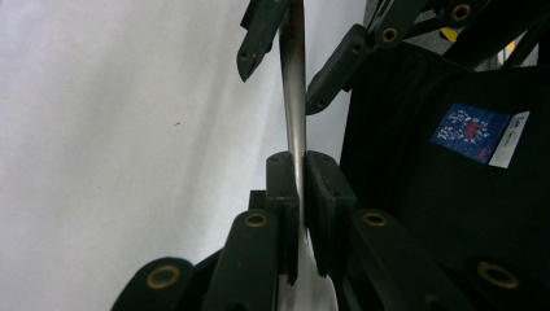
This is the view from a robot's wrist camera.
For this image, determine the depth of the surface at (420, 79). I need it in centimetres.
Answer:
28.1 centimetres
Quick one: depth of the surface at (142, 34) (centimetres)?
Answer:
18.8 centimetres
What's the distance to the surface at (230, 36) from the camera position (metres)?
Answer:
0.200 metres
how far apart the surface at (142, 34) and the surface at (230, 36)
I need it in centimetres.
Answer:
5.9 centimetres
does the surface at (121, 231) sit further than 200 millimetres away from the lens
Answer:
No
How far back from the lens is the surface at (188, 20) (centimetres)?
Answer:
19.6 centimetres
